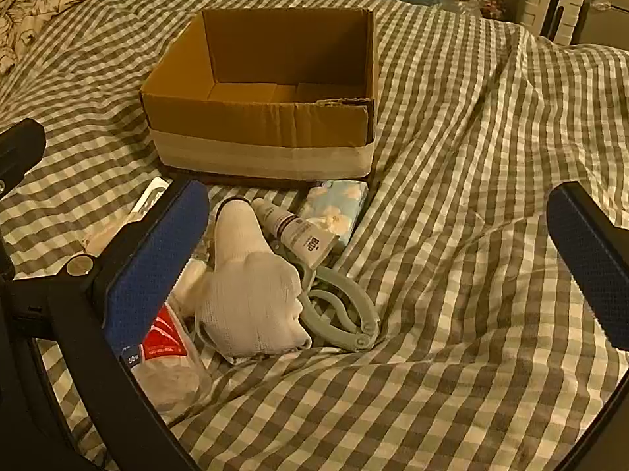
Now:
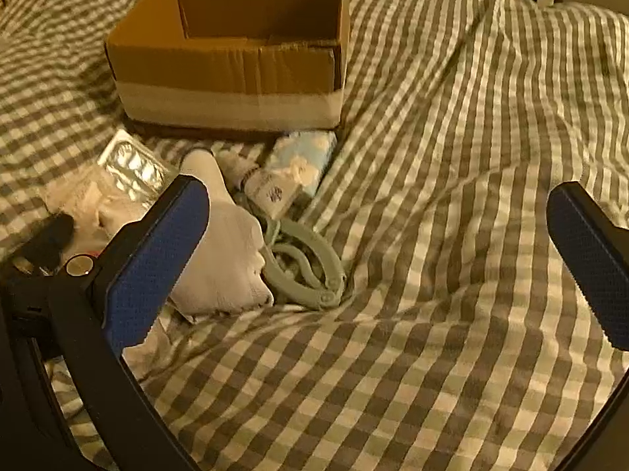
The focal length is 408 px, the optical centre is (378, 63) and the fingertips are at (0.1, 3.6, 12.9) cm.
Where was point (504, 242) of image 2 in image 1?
[529, 289]
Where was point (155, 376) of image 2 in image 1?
[197, 414]
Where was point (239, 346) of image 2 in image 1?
[281, 386]
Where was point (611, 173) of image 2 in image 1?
out of view
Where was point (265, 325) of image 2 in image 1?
[304, 366]
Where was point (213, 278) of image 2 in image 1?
[251, 321]
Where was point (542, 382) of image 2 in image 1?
[562, 416]
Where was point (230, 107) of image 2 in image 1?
[264, 158]
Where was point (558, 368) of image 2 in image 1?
[577, 403]
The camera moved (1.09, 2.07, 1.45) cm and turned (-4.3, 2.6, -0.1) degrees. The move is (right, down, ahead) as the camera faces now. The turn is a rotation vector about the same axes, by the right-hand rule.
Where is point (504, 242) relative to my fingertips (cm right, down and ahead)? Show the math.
Match in image 1: (529, 289)
Lens distortion: too large to triangulate
Depth ≈ 21.9 cm
Right of the camera ≈ 7.6 cm
Down from the camera ≈ 10.8 cm
From the fingertips = (right, down, depth) - fingertips = (7.6, 10.8, 21.9) - (0.1, 3.6, 12.9) = (7.5, 7.2, 9.0) cm
If I closed now, would that point be between the fingertips? no
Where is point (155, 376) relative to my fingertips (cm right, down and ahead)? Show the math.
Match in image 1: (197, 414)
Lens distortion: too large to triangulate
Depth ≈ 15.8 cm
Right of the camera ≈ -13.1 cm
Down from the camera ≈ 18.4 cm
From the fingertips = (right, down, depth) - fingertips = (-13.1, 18.4, 15.8) - (0.1, 3.6, 12.9) = (-13.2, 14.8, 2.9) cm
If I closed now, would that point be between the fingertips? no
